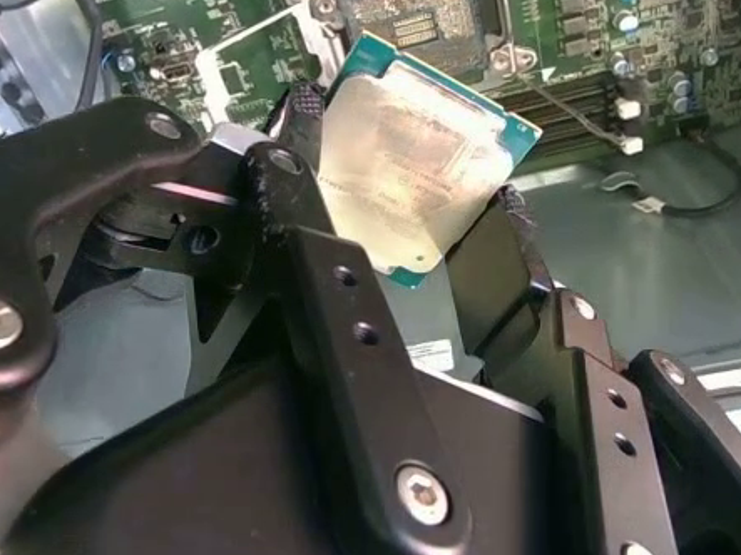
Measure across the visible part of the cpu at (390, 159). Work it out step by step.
Actual size ≈ 4.1 cm
Edge pixels: (322, 120), (480, 211)
Size in the image = sqrt((480 - 322)^2 + (211 - 120)^2) = 182 px
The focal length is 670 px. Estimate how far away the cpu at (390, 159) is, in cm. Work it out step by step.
Distance from the camera = focal length * actual size / size in the image = 670 * 4.1 / 182 = 15.1 cm
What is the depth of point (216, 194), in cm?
10.6
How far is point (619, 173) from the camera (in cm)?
32.3
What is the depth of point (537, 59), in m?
0.307
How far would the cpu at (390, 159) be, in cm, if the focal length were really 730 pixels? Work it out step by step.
Distance from the camera = focal length * actual size / size in the image = 730 * 4.1 / 182 = 16.4 cm
